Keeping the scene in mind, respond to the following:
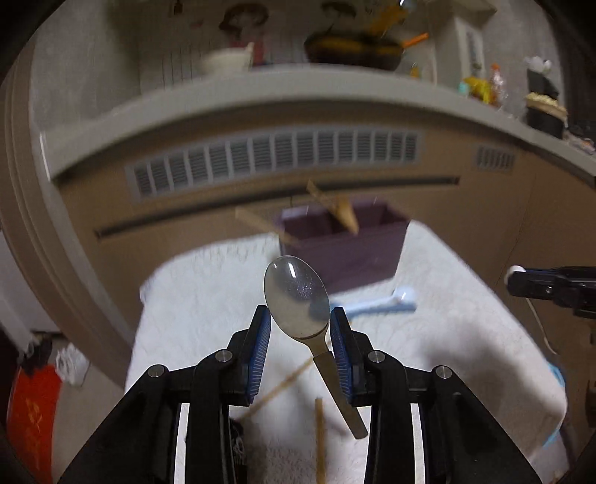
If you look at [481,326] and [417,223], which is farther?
[417,223]

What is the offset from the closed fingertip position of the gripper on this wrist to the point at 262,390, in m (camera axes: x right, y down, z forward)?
(-0.040, 0.118, 0.086)

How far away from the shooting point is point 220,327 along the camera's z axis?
29.2 cm

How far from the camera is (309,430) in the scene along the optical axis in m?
0.176

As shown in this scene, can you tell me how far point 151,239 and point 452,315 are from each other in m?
0.554

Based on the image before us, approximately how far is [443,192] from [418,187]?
85mm

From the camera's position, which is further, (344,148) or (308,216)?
(344,148)

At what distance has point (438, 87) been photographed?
31.1 centimetres

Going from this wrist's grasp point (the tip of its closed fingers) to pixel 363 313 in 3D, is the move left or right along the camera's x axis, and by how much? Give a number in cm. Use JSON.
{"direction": "right", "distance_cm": 8.9}

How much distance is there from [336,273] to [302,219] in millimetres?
94

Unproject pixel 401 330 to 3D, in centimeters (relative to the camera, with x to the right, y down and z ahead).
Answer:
(13.5, 10.4, 26.9)

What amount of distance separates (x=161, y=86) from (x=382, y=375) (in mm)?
1057

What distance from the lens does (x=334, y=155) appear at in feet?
1.274

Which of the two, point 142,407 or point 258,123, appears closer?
point 142,407

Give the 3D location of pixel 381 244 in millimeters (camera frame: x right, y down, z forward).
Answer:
(115, -10, 307)

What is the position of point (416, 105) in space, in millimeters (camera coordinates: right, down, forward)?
(225, -280, 332)

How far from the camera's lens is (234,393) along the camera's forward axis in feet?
0.209

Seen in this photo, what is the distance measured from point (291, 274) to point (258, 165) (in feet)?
0.999

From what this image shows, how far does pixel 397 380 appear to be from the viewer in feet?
0.205

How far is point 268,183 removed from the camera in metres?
0.393

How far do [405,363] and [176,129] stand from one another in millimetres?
477

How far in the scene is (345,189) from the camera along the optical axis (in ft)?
1.425

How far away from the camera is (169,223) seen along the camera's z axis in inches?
15.42

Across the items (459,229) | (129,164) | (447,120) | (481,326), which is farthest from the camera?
(459,229)

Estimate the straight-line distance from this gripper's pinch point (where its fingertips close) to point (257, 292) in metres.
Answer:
0.227

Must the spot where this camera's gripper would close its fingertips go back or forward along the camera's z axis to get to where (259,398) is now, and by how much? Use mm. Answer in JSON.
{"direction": "forward", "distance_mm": 79}

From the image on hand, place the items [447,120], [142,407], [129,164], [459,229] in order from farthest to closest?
[459,229] > [447,120] > [129,164] > [142,407]
